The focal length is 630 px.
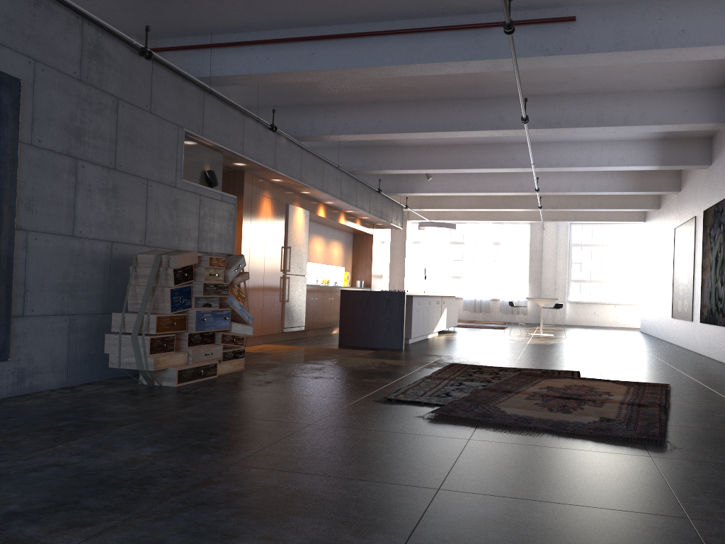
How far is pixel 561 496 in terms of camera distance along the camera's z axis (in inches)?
116

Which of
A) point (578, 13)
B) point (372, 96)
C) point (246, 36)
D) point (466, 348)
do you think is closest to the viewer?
point (578, 13)

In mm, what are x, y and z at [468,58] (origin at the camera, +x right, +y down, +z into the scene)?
(853, -2454, 6773)

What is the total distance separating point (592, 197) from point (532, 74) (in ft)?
31.8

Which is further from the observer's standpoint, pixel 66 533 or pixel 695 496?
pixel 695 496

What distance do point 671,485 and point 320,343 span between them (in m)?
8.18

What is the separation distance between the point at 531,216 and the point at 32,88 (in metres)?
17.4

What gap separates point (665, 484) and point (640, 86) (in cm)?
710

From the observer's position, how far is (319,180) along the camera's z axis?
36.9 ft

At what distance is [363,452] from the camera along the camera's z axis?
11.9 feet

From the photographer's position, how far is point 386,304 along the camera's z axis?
10.5 m

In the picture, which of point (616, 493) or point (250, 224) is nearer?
point (616, 493)

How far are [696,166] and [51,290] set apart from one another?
35.5 ft

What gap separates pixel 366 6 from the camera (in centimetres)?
667

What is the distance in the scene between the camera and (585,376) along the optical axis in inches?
301

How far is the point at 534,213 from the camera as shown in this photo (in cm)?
2067

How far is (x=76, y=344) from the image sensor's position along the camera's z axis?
18.6 ft

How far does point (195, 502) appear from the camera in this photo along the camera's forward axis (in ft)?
8.86

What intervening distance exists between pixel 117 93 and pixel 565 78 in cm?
577

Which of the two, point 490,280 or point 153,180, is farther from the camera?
point 490,280

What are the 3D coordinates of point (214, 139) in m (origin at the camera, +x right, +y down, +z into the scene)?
(-2.17, -1.81, 7.78)

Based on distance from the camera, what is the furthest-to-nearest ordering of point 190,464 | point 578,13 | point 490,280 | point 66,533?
point 490,280 → point 578,13 → point 190,464 → point 66,533

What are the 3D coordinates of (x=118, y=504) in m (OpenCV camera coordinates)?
(-1.14, 0.92, 2.64)
